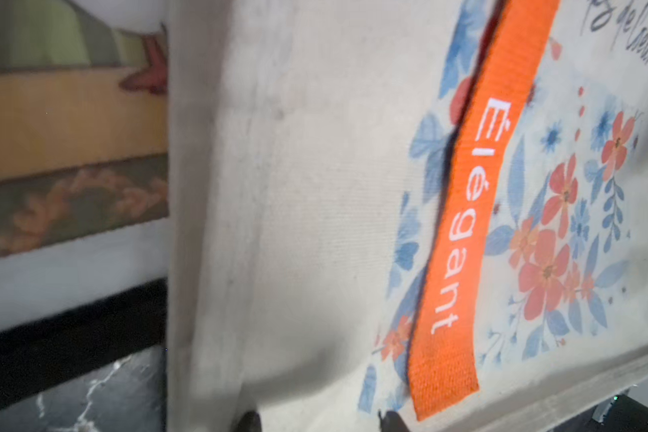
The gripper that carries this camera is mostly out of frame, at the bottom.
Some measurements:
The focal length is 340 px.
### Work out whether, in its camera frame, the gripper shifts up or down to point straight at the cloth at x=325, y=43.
up

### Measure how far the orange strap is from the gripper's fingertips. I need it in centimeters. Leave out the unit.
12.1

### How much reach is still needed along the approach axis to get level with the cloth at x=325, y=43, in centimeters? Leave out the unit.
2.1

